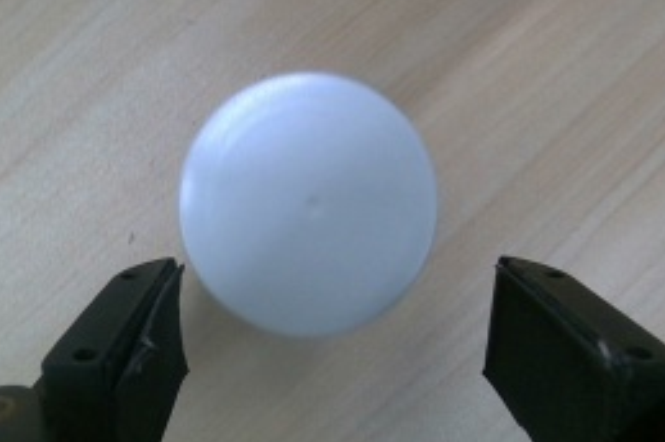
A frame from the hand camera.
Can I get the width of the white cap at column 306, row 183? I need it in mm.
39 millimetres
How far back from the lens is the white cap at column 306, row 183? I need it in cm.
8.3 centimetres
